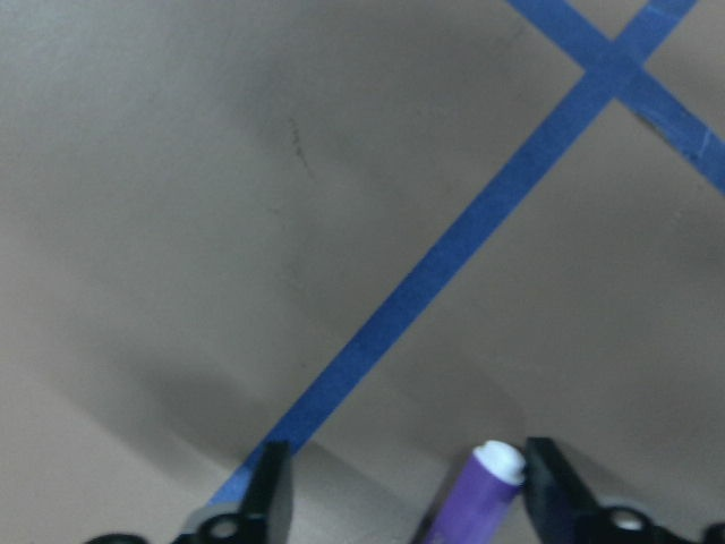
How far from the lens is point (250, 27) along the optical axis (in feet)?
0.461

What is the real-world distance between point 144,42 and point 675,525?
7.97 inches

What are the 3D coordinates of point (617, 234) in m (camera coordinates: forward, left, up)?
(0.144, -0.069, 0.011)

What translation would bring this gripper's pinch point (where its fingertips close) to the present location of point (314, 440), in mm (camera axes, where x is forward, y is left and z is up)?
(-9, 27, 10)

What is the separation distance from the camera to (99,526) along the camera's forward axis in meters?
0.156

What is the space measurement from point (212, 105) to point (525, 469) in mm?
132

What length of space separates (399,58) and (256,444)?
11.5 centimetres

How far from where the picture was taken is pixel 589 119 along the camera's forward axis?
0.463 feet

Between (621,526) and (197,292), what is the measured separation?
117 mm

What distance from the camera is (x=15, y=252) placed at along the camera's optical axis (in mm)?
148

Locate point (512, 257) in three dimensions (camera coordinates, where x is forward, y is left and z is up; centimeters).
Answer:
(14.5, -4.1, 0.4)

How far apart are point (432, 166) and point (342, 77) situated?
34mm

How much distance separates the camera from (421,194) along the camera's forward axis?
0.473 feet

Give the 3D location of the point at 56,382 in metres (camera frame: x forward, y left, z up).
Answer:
(0.152, 0.089, -0.031)

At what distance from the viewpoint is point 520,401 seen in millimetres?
149

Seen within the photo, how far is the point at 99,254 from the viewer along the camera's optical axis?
0.148 metres

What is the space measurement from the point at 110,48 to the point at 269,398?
106 millimetres

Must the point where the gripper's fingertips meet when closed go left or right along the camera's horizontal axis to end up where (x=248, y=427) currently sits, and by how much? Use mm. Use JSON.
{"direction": "left", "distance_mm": 46}

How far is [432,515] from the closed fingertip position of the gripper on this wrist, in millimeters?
16

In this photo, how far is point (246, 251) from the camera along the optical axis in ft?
0.481

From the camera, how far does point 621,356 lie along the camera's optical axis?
14.7 centimetres
